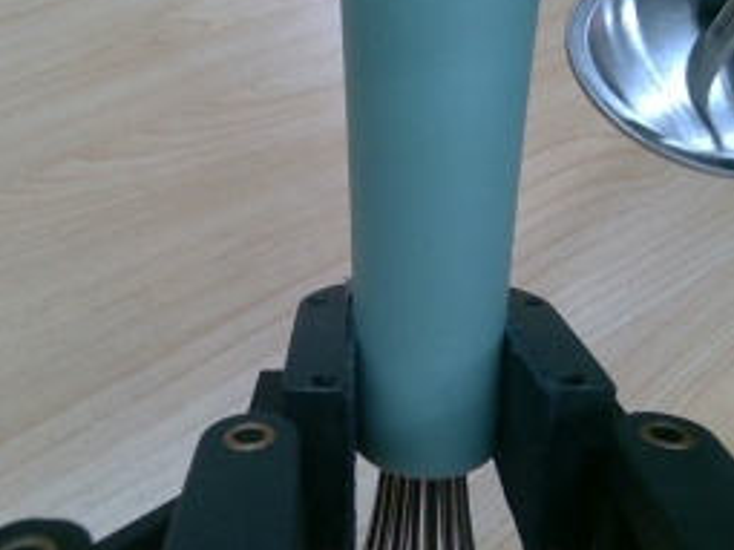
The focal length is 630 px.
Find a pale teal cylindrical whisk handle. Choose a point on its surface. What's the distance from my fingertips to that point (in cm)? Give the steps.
Where the fingertips would meet: at (407, 344), depth ≈ 11.4 cm
Pale teal cylindrical whisk handle: at (436, 10), depth ≈ 6.7 cm
Ahead = object depth - fingertip depth = 6.7 - 11.4 = -4.7 cm
Right of the fingertips ≈ -0.1 cm
Down from the fingertips ≈ -3.9 cm
Straight-line distance = √(ahead² + right² + down²) = √((-4.7)² + (-0.1)² + (-3.9)²) = 6.1 cm
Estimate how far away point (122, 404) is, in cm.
22.1
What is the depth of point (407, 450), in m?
0.090
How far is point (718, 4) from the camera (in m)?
0.321
